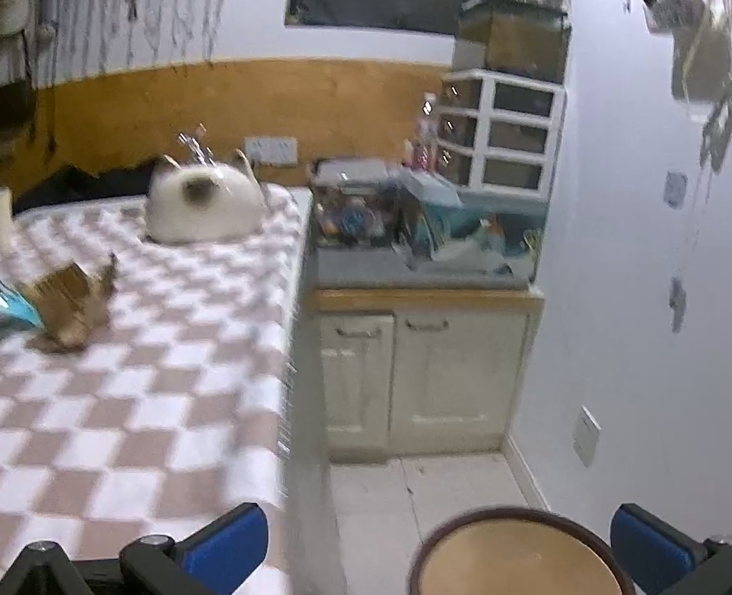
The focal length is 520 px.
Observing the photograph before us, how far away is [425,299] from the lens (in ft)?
4.068

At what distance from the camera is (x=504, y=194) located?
47.55 inches

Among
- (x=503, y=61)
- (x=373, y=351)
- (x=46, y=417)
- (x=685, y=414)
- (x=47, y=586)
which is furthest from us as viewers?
(x=373, y=351)

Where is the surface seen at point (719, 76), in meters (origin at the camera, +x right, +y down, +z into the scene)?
(0.500, -0.359, 0.597)

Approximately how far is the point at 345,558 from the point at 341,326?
0.545 metres

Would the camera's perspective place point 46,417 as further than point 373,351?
No

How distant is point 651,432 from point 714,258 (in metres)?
0.329

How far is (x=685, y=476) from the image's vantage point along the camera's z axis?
26.56 inches

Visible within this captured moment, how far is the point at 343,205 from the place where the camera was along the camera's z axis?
1383 millimetres

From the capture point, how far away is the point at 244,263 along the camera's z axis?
24.07 inches

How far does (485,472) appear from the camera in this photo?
4.509 ft

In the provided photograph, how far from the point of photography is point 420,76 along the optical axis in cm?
162.5

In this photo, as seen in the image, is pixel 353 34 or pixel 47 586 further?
pixel 353 34

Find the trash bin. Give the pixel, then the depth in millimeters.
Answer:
[519, 575], 579 millimeters

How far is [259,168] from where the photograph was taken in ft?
5.484

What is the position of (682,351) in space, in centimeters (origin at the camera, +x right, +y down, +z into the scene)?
(50.0, 7.1, 71.6)

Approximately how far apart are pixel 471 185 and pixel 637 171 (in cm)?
42.3

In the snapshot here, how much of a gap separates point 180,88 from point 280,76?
0.334 meters
